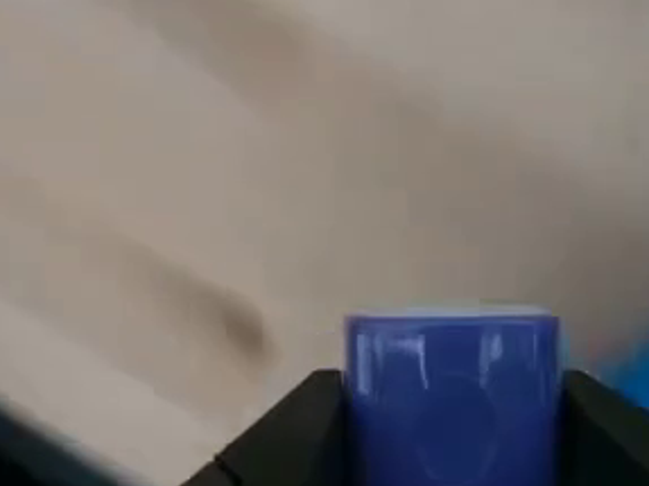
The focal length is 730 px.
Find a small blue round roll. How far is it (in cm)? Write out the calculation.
Position in the image: (453, 371)
Edges: (352, 452), (556, 450)
Size in pixels = √((556 - 352)² + (452 - 450)²) = 204 px
True size ≈ 2.5 cm
Depth = focal length × true size / size in pixels = 730 × 2.5 / 204 = 8.9 cm
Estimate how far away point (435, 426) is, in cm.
8.6
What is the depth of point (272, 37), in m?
0.221
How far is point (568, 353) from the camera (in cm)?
23.3
